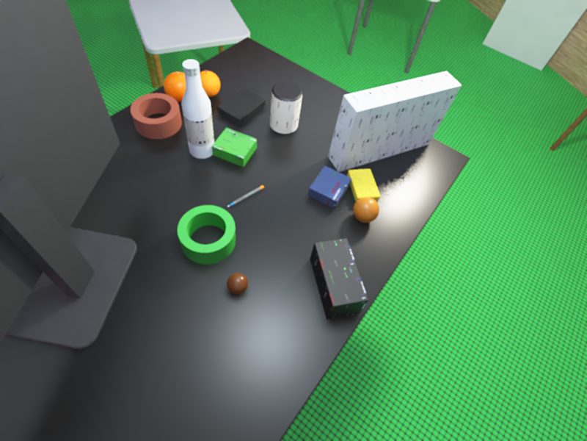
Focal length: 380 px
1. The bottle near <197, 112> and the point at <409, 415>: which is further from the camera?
the point at <409, 415>
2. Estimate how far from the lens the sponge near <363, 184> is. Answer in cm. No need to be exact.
88 cm
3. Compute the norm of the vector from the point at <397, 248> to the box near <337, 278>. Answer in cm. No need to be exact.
20 cm
